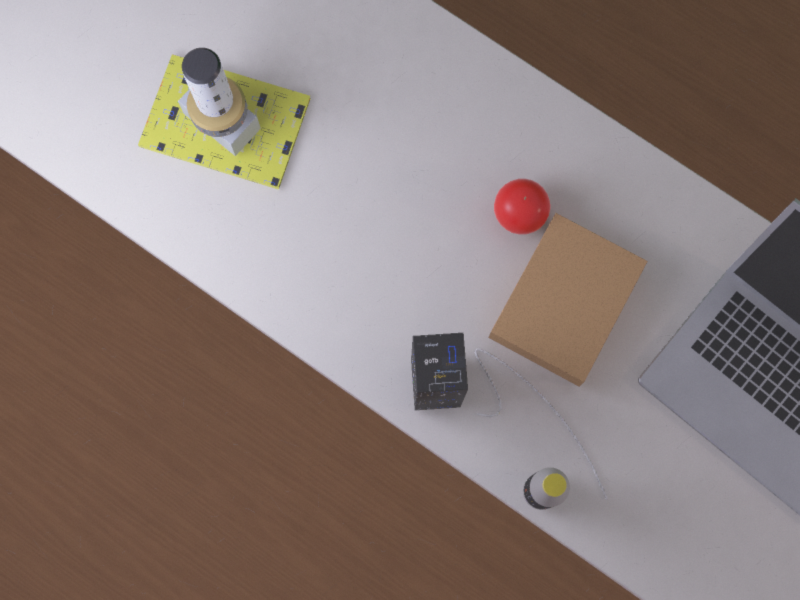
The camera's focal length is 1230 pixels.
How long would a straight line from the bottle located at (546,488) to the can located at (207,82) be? 70 cm
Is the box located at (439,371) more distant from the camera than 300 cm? no
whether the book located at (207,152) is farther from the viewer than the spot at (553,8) no
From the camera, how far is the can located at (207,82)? 166 cm
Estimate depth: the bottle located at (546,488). 161 cm
